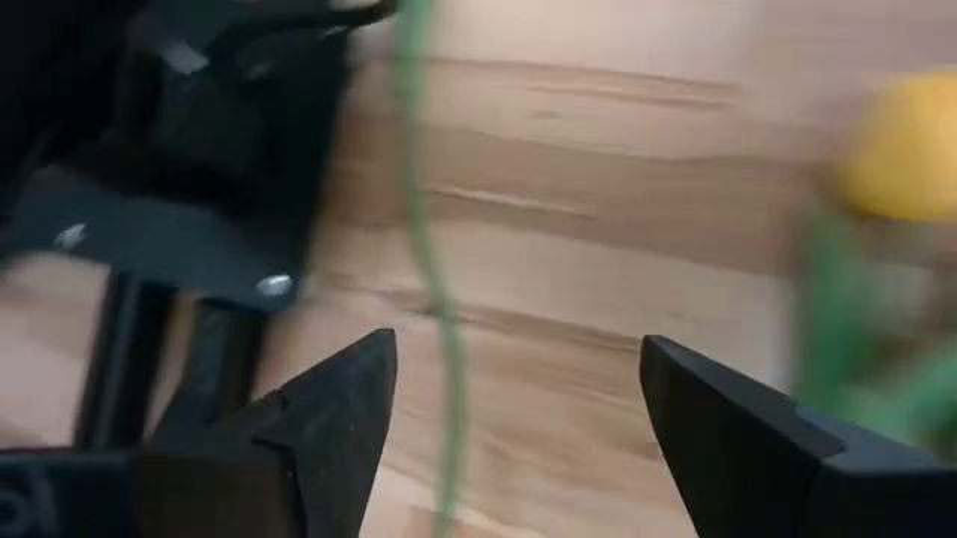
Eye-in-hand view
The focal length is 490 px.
Determine whether the blurred stem located at (434, 283) is within 6.4 cm of the end-effector fingertips. (yes/no)
No
